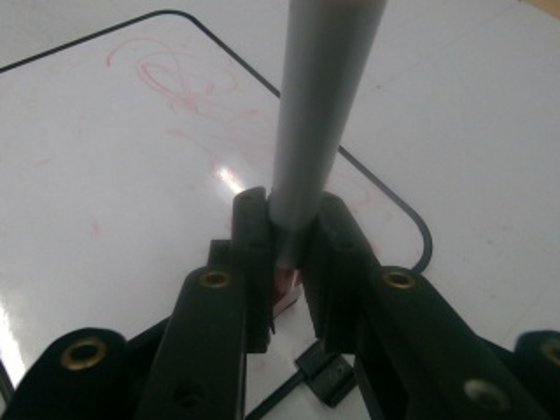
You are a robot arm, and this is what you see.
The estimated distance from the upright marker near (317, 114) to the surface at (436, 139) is 15 cm.
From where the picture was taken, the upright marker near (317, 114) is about 7 cm away.
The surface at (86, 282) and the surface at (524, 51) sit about 28 cm from each other.
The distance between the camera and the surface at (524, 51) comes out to 25 cm.
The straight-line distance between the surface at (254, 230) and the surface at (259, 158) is 9 cm.
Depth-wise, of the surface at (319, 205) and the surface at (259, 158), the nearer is the surface at (319, 205).
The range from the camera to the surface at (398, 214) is 17 cm.
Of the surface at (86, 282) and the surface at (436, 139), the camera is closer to the surface at (86, 282).
